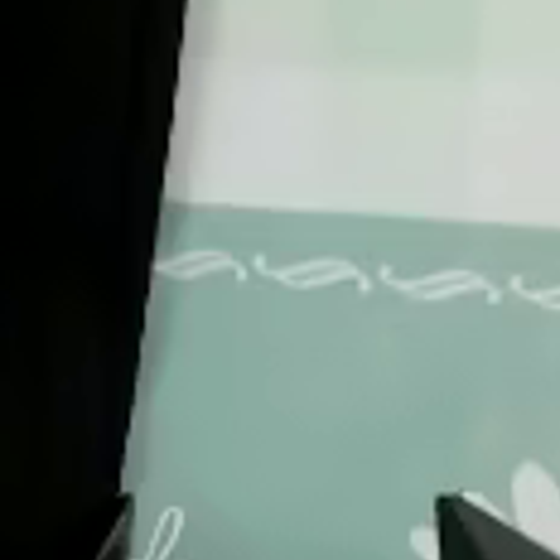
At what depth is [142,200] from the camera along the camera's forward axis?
318mm

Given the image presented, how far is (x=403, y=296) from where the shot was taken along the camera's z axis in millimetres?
317

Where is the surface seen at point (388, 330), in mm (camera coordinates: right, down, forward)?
(32, 15, 323)

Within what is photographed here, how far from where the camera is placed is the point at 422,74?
0.949ft

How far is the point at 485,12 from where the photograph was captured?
0.280 meters

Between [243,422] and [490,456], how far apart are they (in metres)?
0.076

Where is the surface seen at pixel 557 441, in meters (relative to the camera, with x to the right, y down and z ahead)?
(0.082, 0.048, 0.327)

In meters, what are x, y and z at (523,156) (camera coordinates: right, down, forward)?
(0.064, -0.032, 0.293)

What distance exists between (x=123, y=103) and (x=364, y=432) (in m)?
0.122

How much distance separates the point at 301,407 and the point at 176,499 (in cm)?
5.9

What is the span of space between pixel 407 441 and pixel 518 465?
1.34 inches

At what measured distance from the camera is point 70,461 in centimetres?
36.0

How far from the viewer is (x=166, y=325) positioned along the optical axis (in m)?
0.337

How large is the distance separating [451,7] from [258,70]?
0.174 ft

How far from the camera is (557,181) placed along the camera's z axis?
29.4 centimetres

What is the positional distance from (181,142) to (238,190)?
2.1 cm

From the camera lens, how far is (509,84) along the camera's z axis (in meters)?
0.286

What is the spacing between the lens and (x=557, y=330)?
31.2 centimetres
